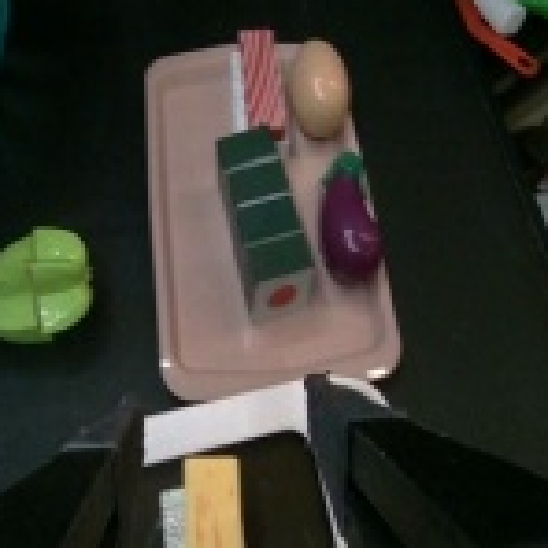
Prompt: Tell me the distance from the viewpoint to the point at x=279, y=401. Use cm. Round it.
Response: 32 centimeters

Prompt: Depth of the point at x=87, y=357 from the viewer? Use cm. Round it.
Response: 34 centimeters

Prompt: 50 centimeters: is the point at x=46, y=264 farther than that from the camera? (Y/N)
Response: N

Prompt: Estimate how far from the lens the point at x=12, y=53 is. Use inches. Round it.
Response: 17 inches

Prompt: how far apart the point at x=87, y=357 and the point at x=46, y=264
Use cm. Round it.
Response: 5 centimeters

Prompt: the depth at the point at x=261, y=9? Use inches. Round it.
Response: 19 inches

